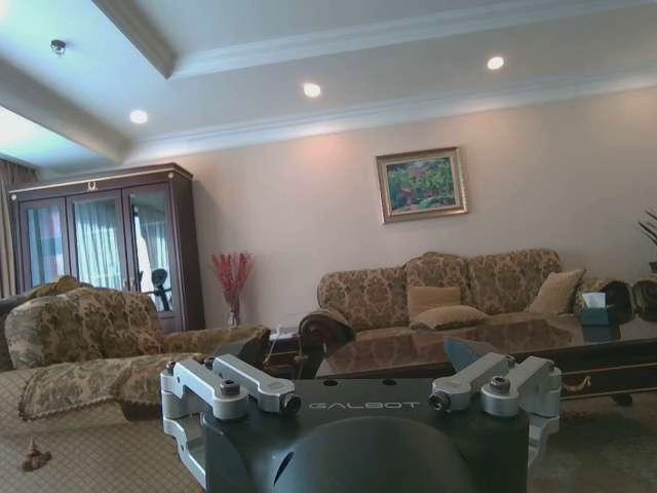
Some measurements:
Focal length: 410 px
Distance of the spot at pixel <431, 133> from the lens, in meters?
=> 3.843
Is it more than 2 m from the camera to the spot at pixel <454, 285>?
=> Yes
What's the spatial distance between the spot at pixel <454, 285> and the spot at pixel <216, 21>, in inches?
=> 104.4
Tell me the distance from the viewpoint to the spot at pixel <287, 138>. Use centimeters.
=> 392.4
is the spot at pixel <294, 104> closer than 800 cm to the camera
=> Yes
